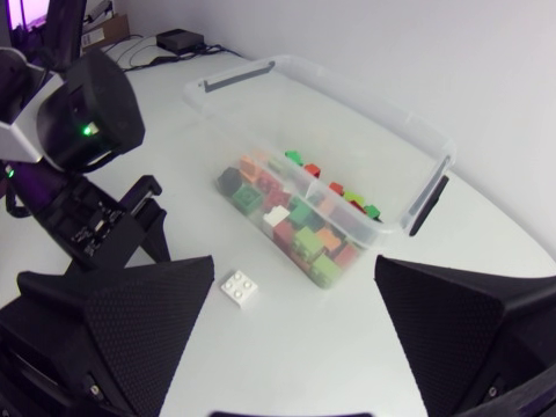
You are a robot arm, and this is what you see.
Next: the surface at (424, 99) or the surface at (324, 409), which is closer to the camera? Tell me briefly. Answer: The surface at (324, 409) is closer to the camera.
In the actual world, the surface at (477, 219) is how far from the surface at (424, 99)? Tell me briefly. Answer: My estimate is 27.4cm.
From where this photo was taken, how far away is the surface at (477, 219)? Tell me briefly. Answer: 40.1cm.
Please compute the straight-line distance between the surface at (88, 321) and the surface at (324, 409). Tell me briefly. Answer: Approximately 28.4cm.
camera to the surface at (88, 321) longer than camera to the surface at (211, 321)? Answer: no
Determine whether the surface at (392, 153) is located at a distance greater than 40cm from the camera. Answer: no
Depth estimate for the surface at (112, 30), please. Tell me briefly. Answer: Approximately 141.1cm.
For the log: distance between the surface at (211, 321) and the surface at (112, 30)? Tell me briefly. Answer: Close to 225.3cm.
